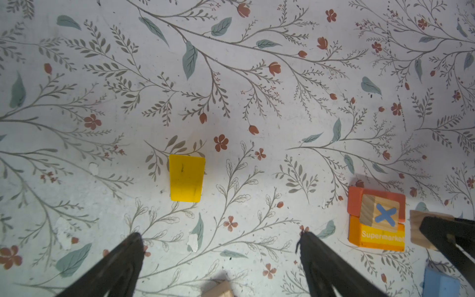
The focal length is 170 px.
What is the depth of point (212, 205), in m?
0.173
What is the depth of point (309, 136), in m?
0.196
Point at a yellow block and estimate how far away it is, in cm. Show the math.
Pixel: (187, 167)
Opposite edges: (170, 177), (202, 180)
Size in the image = sqrt((202 - 170)**2 + (180 - 177)**2) = 32 px
Physical size ~ 2.8 cm
Distance = focal length * physical size / size in the image = 170 * 2.8 / 32 = 14.9 cm
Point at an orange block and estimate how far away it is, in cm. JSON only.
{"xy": [355, 192], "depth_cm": 18.8}
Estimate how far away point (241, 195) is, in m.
0.179
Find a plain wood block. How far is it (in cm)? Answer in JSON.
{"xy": [225, 287], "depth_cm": 15.9}
